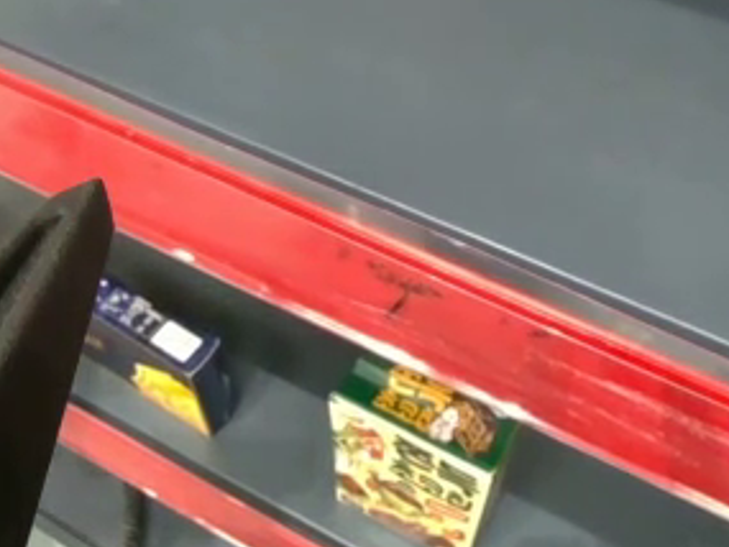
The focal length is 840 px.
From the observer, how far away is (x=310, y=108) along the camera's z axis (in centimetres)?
28.7

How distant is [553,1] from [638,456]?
0.17m

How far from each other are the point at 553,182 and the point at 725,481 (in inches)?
4.15

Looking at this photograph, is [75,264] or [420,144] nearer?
[75,264]

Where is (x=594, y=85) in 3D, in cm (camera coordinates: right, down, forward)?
(8.3, -6.7, 29.6)

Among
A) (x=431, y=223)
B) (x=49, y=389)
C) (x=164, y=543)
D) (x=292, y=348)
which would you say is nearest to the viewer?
(x=49, y=389)

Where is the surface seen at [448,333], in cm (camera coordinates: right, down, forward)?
(2.8, 1.9, 27.2)

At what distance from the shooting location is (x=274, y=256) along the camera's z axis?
0.932 feet

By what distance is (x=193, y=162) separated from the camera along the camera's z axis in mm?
282

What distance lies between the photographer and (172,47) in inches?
11.92

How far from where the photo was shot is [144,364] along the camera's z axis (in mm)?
614

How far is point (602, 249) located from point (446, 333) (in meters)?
0.06

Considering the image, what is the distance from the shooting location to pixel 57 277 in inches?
4.03

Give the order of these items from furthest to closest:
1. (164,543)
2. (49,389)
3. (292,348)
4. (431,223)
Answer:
(164,543), (292,348), (431,223), (49,389)

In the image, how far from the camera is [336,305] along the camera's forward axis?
0.931 feet

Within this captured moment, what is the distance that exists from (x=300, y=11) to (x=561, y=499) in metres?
0.41

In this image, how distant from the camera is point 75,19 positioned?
12.21 inches

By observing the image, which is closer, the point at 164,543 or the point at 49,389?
the point at 49,389

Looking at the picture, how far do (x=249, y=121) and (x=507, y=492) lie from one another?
402mm

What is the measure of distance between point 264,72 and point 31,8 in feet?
0.31

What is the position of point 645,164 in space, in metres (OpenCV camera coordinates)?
(0.094, -0.036, 0.276)

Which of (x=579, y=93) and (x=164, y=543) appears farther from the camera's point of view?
(x=164, y=543)

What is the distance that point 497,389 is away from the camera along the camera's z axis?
277mm
